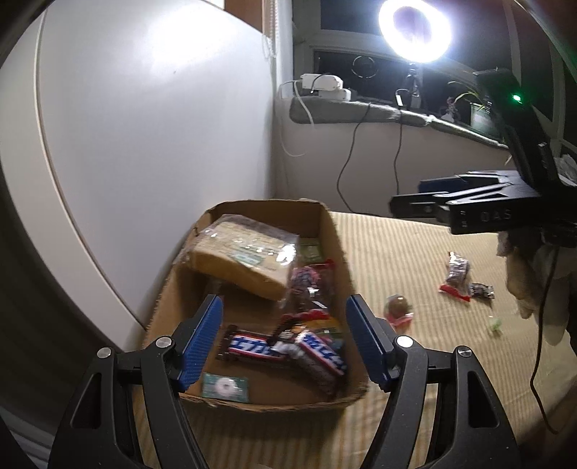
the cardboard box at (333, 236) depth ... 26.0 cm.
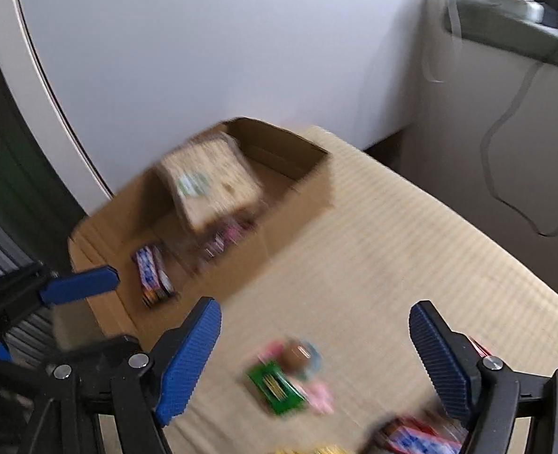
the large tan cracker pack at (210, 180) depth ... 28.1 cm.
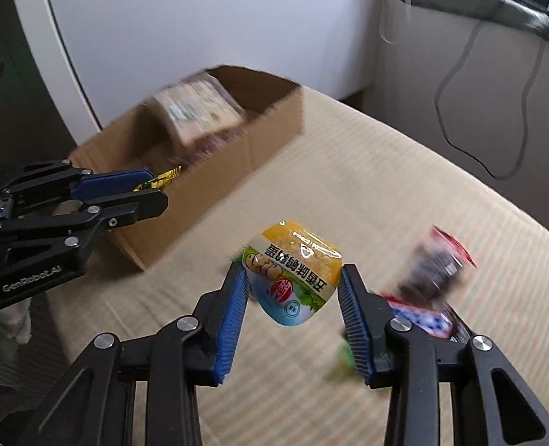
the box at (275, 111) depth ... 26.7 cm.
